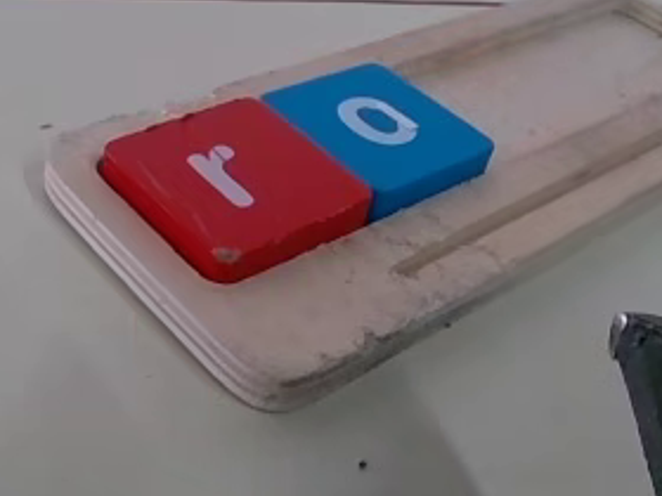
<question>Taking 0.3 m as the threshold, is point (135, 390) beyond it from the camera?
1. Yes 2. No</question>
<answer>2</answer>
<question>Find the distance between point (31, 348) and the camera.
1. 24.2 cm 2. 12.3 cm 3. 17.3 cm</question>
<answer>2</answer>
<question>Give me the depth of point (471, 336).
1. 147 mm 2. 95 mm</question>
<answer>1</answer>
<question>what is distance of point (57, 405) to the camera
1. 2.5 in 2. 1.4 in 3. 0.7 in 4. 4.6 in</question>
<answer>4</answer>
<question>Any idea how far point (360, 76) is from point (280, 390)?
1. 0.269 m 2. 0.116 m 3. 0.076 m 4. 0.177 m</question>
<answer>3</answer>
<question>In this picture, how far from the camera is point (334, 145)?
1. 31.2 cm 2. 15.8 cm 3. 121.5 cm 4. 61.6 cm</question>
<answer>2</answer>
